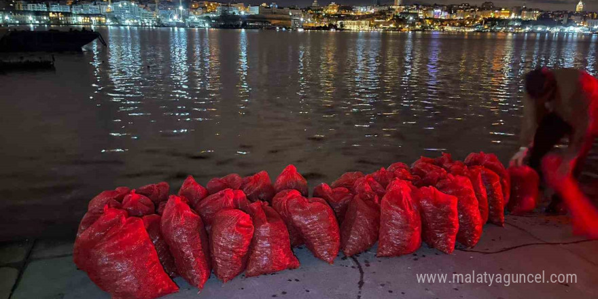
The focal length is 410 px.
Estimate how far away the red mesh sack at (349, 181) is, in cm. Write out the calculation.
Edges: (330, 186), (364, 174)
Physical size ~ 38.1 cm
Apparent size = sqrt((364 - 330)**2 + (186 - 174)**2) = 36 px
Distance from the camera = focal length * physical size / apparent size = 410 * 38.1 / 36 = 433.9 cm
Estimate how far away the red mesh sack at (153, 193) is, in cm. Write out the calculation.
Edges: (135, 190), (169, 190)
Physical size ~ 32.9 cm
Apparent size = 169 - 135 = 34 px
Distance from the camera = focal length * physical size / apparent size = 410 * 32.9 / 34 = 396.7 cm
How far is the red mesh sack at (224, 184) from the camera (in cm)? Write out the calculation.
Edges: (205, 186), (242, 180)
Physical size ~ 37.8 cm
Apparent size = sqrt((242 - 205)**2 + (186 - 180)**2) = 37 px
Distance from the camera = focal length * physical size / apparent size = 410 * 37.8 / 37 = 418.9 cm
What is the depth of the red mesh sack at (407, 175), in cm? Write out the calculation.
Edges: (392, 171), (419, 179)
Physical size ~ 29.1 cm
Apparent size = sqrt((419 - 392)**2 + (179 - 171)**2) = 28 px
Distance from the camera = focal length * physical size / apparent size = 410 * 29.1 / 28 = 426.1 cm
